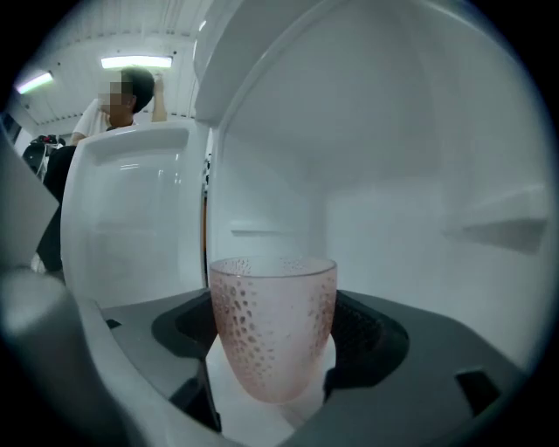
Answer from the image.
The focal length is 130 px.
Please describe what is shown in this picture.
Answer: A wide-angle view shows a translucent pink cup with a dotted texture between dark gripper jaws, in front of a white, open compartment, with a person standing in the background under ceiling lights.
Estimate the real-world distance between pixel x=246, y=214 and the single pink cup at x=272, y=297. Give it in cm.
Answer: It's about 13.6 cm.
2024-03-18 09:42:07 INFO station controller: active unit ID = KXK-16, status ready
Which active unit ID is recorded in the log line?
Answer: The active unit ID recorded is KXK-16.
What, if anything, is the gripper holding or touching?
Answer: A translucent pink cup
